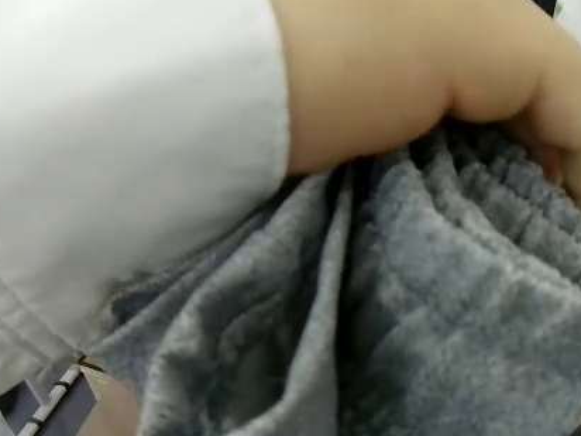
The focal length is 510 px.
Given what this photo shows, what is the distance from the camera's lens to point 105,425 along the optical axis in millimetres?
535

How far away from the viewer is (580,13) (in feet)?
4.305

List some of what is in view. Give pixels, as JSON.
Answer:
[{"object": "grey fabric", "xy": [425, 361]}]

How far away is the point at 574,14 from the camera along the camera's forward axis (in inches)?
51.96

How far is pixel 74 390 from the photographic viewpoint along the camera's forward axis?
74.52 inches
